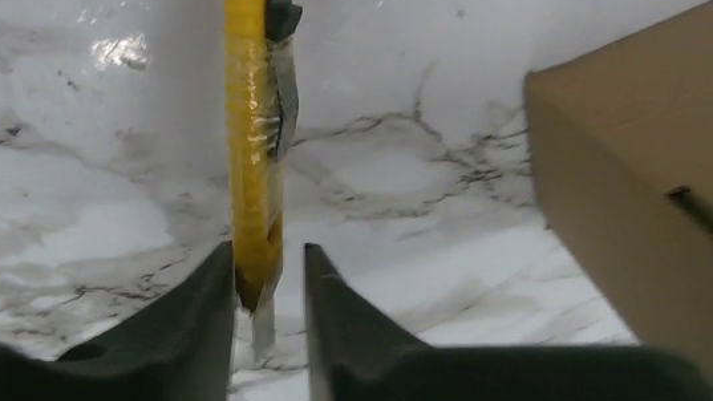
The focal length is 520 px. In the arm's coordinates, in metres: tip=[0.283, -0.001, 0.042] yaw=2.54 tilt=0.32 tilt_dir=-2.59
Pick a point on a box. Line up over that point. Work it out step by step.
Box: pixel (620, 118)
Spot straight below the gripper: (269, 253)
Offset right in the picture ~ 0.089 m
Offset up in the picture ~ 0.040 m
Picture right, in the arm's axes = (cos(yaw), sin(yaw)) = (cos(2.54), sin(2.54)) = (-0.824, 0.566)
Picture up, in the arm's axes = (-sin(yaw), cos(yaw)) = (-0.566, -0.824)
Move = offset right * picture right + offset up * picture up = 0.089 * (-0.824, 0.566) + 0.040 * (-0.566, -0.824) = (-0.096, 0.017) m
Goal = tip + move = (0.283, -0.001) + (-0.096, 0.017) = (0.187, 0.016) m
Distance to move = sqrt((-0.096)**2 + 0.017**2) = 0.097 m
Lined up already (within 0.02 m)? 0.097 >= 0.02, so no
